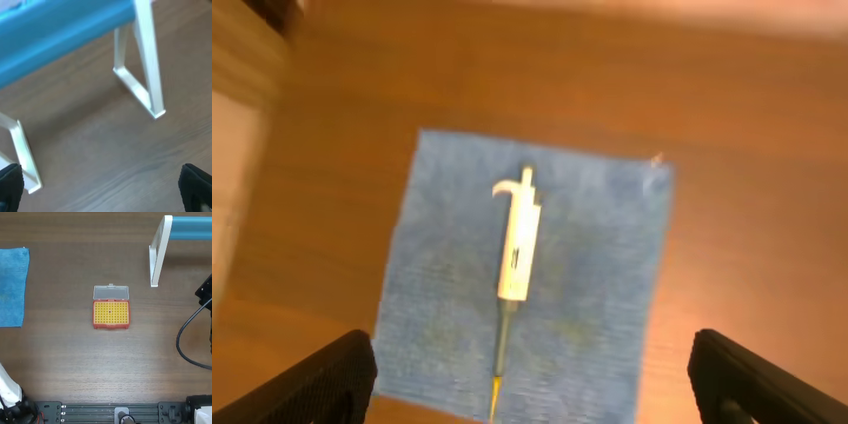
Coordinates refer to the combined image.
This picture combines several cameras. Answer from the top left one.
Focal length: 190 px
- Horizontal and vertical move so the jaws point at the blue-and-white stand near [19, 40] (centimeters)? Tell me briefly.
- Move 8.9 centimeters to the left and 3.9 centimeters up.
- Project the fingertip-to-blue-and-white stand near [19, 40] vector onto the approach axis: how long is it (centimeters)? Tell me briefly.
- The blue-and-white stand near [19, 40] is 13.8 centimeters ahead.
